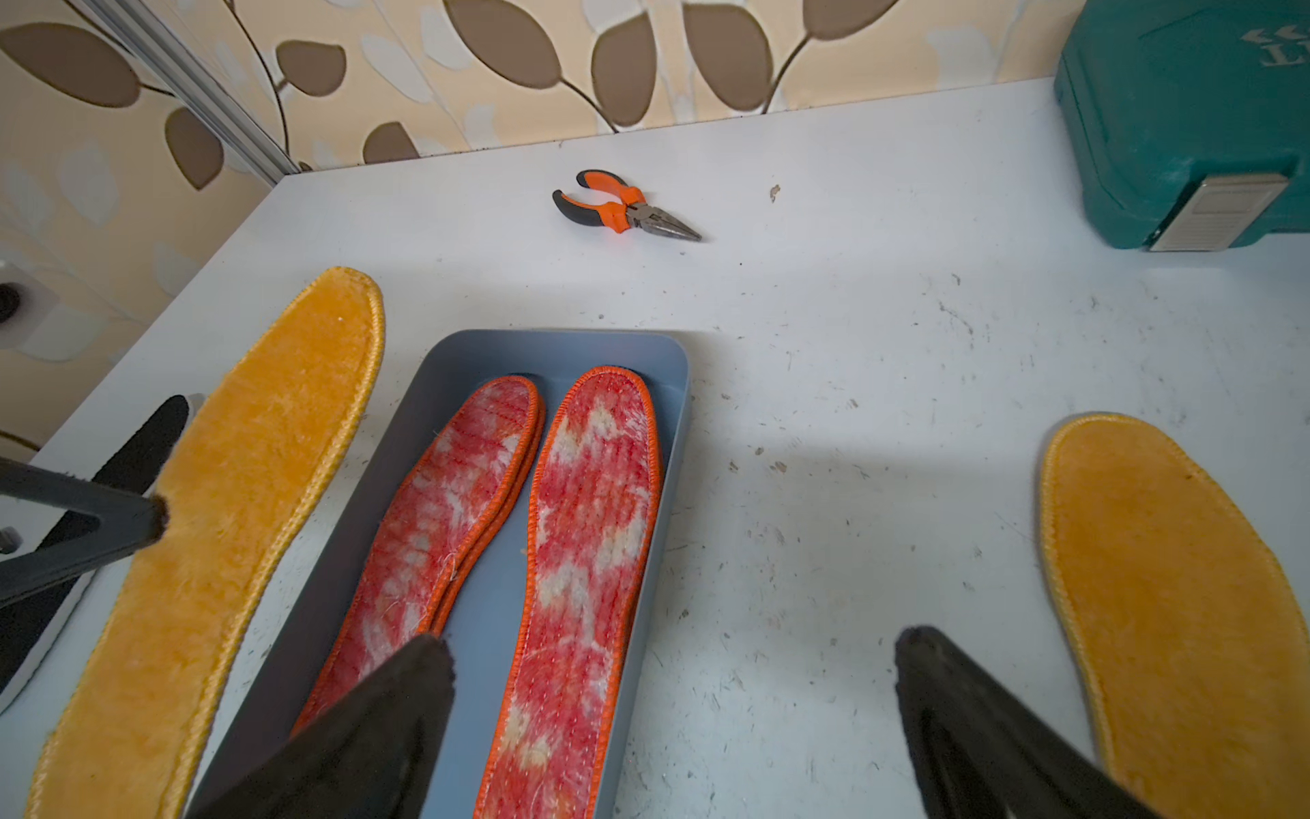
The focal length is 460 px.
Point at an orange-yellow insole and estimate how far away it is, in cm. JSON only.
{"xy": [1184, 626], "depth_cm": 17.8}
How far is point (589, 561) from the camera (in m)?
0.23
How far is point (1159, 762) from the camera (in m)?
0.17
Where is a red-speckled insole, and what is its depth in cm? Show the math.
Pixel: (593, 507)
Endpoints: (526, 589), (634, 608)
Apparent span = √((634 − 526)² + (608 − 589)²) = 110 px
Physical span ≈ 5.7 cm
Distance from the camera = focal length × physical span / apparent span = 460 × 5.7 / 110 = 23.8 cm
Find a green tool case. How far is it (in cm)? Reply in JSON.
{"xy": [1180, 78], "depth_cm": 25.7}
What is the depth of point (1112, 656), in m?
0.18
